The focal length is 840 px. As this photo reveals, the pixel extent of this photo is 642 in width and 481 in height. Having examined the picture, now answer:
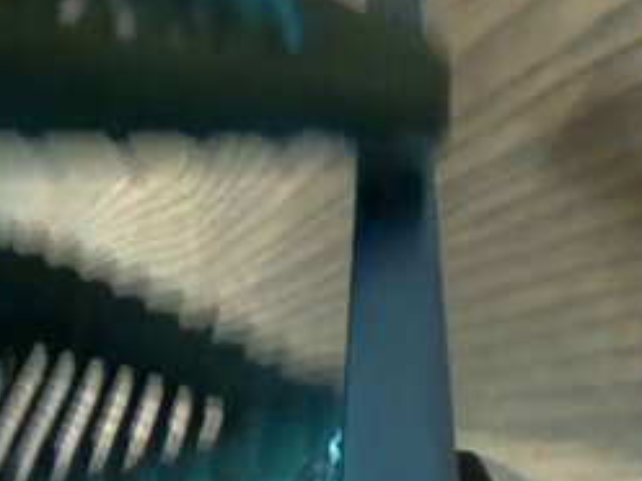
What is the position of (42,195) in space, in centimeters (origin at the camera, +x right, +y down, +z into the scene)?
(-20.9, -3.6, 66.7)

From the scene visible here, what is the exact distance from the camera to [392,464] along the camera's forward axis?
0.069 meters

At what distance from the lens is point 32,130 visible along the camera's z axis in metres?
0.067

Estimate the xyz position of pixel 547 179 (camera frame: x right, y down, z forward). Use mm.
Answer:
(57, -15, 204)

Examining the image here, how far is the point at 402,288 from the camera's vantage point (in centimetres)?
8.3

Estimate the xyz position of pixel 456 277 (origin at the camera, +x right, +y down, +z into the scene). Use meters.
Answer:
(0.038, 0.010, 0.231)

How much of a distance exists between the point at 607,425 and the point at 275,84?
0.137 meters

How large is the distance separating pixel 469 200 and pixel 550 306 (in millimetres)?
43

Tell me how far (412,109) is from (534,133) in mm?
136

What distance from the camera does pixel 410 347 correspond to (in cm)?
7.8

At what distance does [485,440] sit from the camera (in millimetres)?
215

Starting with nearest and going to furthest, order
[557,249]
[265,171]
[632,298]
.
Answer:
[632,298] → [557,249] → [265,171]

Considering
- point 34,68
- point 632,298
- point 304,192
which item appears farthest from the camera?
point 304,192

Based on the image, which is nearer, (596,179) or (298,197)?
(596,179)

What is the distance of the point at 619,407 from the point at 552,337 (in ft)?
0.082

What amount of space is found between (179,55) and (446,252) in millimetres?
172

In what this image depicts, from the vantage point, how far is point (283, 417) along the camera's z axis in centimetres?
12.0

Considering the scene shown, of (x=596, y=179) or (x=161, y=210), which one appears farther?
(x=161, y=210)

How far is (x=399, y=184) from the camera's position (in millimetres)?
94

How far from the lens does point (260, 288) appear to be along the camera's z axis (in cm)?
33.5

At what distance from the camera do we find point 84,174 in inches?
22.70

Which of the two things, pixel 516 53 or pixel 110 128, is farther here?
pixel 516 53

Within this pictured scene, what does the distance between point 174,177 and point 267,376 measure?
31.6 cm
